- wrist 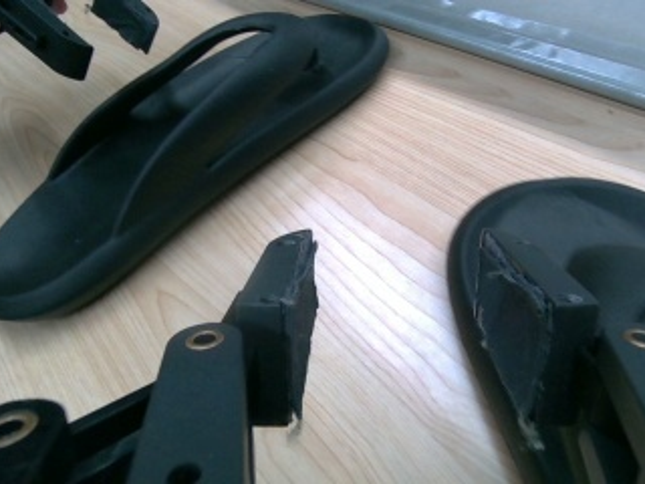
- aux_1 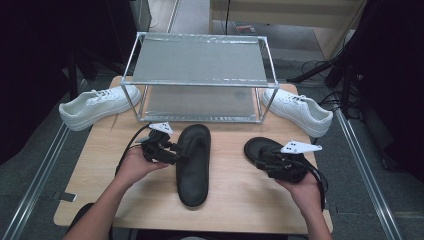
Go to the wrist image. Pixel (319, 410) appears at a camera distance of 17.9 cm.
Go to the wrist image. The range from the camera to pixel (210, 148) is 23.5 cm.
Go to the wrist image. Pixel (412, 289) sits 19.9 cm from the camera.
